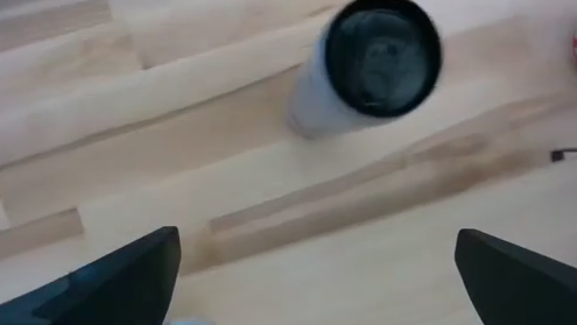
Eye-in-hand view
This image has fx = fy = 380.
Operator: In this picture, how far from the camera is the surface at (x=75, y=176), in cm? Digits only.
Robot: 30
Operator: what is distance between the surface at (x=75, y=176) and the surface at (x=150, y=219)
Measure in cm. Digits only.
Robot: 7
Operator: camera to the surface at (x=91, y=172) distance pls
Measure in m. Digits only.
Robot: 0.30
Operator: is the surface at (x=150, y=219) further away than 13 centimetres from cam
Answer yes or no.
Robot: Yes
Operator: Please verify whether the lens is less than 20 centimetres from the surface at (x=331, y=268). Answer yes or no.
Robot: No
